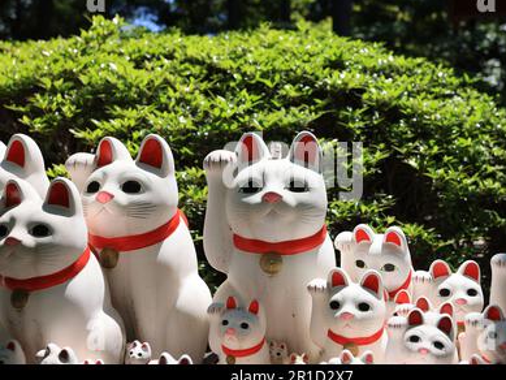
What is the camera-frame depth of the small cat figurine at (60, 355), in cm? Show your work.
Opposite edges: (35, 355), (76, 355)
True span parallel to the image plane ≈ 14.0 cm
Span in pixels = 76 - 35 = 41 px
Focal length ≈ 720 px
Distance = focal length × true span / span in pixels = 720 × 14.0 / 41 = 245.9 cm
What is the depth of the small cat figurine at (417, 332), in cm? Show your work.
Opposite edges: (385, 351), (457, 351)
True span parallel to the image plane ≈ 25.4 cm
Span in pixels = 457 - 385 = 72 px
Distance = focal length × true span / span in pixels = 720 × 25.4 / 72 = 254.0 cm
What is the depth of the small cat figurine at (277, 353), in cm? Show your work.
Opposite edges: (279, 341), (279, 363)
True span parallel to the image plane ≈ 9.1 cm
Span in pixels = 363 - 341 = 22 px
Distance = focal length × true span / span in pixels = 720 × 9.1 / 22 = 297.8 cm
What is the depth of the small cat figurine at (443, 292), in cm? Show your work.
Opposite edges: (411, 292), (483, 292)
True span parallel to the image plane ≈ 31.5 cm
Span in pixels = 483 - 411 = 72 px
Distance = focal length × true span / span in pixels = 720 × 31.5 / 72 = 315.0 cm
